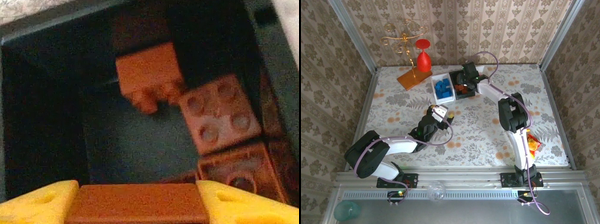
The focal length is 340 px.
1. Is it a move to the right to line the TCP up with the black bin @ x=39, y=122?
no
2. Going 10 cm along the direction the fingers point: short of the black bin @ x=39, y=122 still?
no
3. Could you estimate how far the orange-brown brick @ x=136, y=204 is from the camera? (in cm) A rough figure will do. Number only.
8
